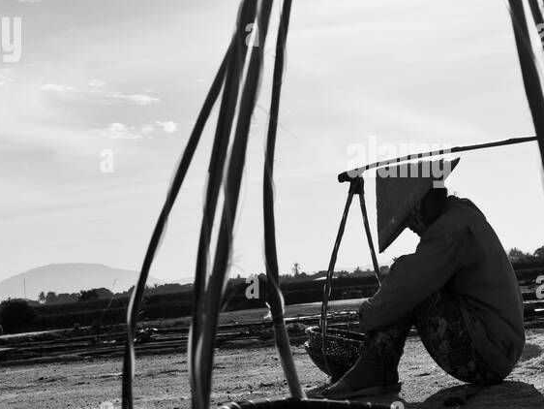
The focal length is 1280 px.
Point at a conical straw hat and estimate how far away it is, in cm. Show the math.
Pixel: (405, 193)
Opposite edges: (378, 247), (440, 156)
Size in pixels = sqrt((440 - 378)**2 + (247 - 156)**2) = 110 px
Physical size ~ 34.1 cm
Distance from the camera = focal length * physical size / size in pixels = 1280 * 34.1 / 110 = 396.8 cm
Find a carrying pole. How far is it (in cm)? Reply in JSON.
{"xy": [483, 147], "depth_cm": 468.2}
